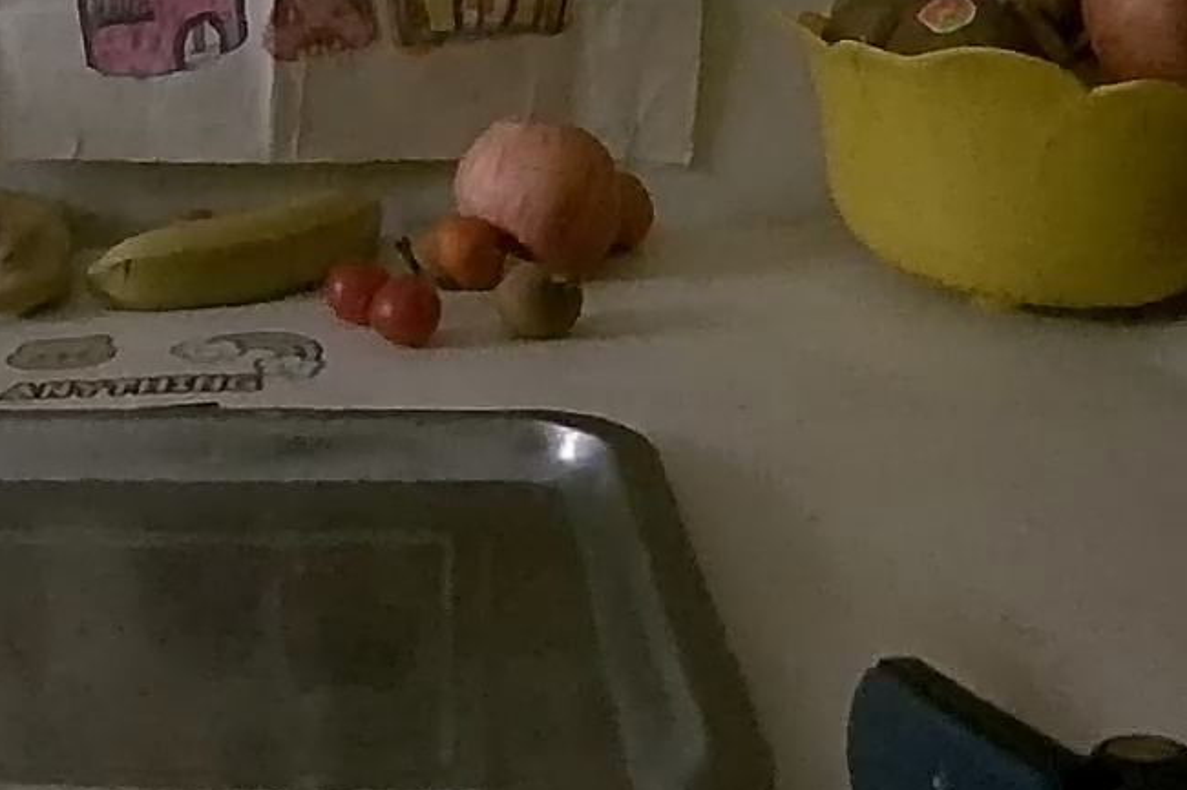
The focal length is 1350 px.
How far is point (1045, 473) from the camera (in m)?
0.357
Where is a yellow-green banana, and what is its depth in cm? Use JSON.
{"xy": [234, 250], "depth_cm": 51.6}
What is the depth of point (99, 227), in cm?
60.0
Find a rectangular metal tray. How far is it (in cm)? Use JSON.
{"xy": [641, 539], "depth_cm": 31.0}
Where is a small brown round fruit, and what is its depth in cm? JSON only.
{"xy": [535, 301], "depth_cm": 46.8}
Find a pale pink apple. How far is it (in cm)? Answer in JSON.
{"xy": [535, 192], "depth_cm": 51.4}
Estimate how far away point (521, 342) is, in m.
0.476
